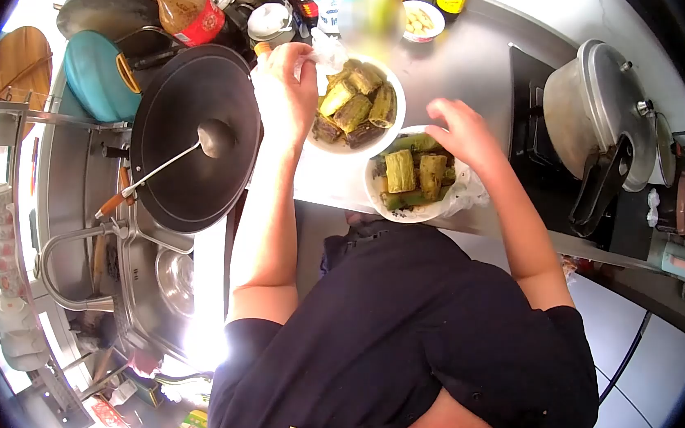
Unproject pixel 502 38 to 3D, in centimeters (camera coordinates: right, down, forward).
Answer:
(41.0, -44.7, 42.3)

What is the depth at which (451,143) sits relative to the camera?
331 mm

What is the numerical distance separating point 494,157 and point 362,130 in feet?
0.794

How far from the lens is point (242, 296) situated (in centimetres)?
28.5

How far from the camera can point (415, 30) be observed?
1.413 ft

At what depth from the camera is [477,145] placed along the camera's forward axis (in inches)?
11.94

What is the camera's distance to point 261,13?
1.277ft

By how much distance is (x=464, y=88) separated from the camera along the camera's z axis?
0.484 metres

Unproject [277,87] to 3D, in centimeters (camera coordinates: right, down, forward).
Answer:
(-6.9, -13.4, 23.6)

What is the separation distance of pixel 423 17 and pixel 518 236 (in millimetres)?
481

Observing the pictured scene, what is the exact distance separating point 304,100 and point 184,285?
916 mm

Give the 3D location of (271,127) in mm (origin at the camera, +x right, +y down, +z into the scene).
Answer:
(-81, -100, 269)

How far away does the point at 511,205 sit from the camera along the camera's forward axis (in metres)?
0.293

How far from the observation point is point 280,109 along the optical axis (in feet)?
0.822

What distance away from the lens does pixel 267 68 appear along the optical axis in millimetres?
237
